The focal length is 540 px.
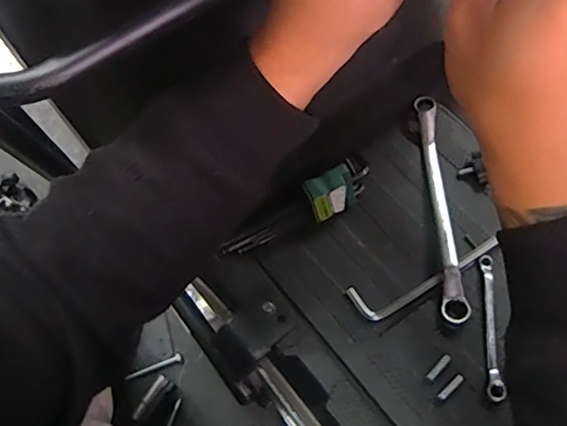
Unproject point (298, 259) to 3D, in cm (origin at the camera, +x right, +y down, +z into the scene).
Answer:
(1.6, 4.9, 56.8)

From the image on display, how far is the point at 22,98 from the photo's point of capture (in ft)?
1.01

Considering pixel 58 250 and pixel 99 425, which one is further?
pixel 99 425

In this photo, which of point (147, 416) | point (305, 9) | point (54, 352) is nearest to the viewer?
point (305, 9)

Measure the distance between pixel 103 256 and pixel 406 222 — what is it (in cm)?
34.6

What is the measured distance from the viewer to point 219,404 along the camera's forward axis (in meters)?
0.84

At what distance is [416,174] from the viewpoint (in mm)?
598

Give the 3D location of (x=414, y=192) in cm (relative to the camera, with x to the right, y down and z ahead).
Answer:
(14.3, -2.3, 59.0)

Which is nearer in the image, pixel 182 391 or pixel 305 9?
pixel 305 9

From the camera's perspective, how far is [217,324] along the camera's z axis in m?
0.56

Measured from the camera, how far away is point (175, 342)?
896 millimetres

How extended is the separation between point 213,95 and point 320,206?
27.4 centimetres

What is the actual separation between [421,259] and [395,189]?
0.08 meters

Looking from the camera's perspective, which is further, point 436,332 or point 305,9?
point 436,332

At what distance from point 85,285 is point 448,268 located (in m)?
0.35

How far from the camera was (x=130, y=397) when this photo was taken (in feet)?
2.83

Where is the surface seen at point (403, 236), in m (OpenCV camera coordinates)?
(0.127, 0.025, 0.571)

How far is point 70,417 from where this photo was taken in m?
0.34

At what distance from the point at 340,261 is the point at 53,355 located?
320 millimetres

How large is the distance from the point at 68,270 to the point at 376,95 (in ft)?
1.20

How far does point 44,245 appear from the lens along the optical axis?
325 millimetres

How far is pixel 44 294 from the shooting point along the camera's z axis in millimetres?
319

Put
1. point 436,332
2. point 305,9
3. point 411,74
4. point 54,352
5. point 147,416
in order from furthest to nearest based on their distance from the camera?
point 147,416, point 411,74, point 436,332, point 54,352, point 305,9
